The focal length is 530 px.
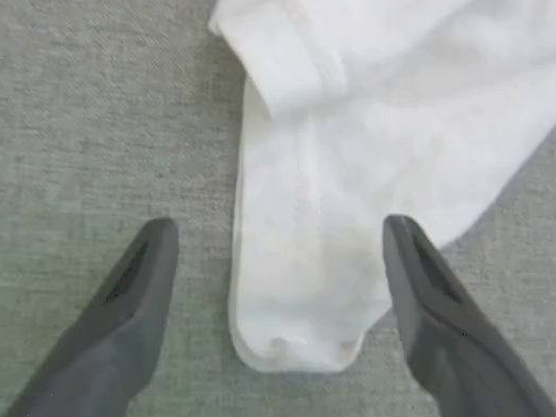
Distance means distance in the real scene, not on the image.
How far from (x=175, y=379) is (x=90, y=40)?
7.8 centimetres

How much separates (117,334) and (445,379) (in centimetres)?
4.9

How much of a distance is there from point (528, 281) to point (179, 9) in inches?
4.50

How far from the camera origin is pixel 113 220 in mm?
111

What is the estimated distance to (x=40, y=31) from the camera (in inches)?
4.47

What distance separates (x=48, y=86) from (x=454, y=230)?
0.099 meters

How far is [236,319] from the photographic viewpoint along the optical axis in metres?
0.112

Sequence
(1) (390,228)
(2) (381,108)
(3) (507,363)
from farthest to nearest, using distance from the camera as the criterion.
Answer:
1. (2) (381,108)
2. (1) (390,228)
3. (3) (507,363)

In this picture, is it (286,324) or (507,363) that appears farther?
(286,324)

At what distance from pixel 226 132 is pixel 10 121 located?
4.7 cm

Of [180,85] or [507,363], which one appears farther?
[180,85]

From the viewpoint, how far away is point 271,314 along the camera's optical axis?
11.4 cm

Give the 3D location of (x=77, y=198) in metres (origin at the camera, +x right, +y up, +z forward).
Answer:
(-0.043, 0.002, 0.109)

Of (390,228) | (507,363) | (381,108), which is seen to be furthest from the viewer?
(381,108)

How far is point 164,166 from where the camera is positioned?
11.6 centimetres

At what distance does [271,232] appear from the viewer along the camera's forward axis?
0.382 ft

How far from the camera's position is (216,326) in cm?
11.4

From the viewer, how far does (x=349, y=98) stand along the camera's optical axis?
11.9 centimetres

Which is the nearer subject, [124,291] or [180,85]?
[124,291]

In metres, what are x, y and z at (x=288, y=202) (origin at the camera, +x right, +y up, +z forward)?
(0.002, 0.002, 0.118)

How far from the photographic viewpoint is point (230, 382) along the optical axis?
113mm

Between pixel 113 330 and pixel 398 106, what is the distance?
0.082m

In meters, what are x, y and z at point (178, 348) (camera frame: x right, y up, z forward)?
(-0.021, -0.030, 0.111)
